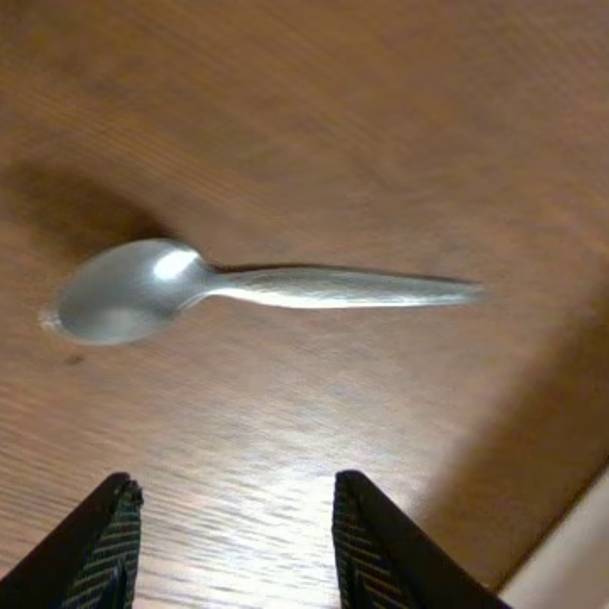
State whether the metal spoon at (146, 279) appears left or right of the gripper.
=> left
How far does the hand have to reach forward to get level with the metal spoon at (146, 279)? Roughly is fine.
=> 0.06 m along the approach axis.
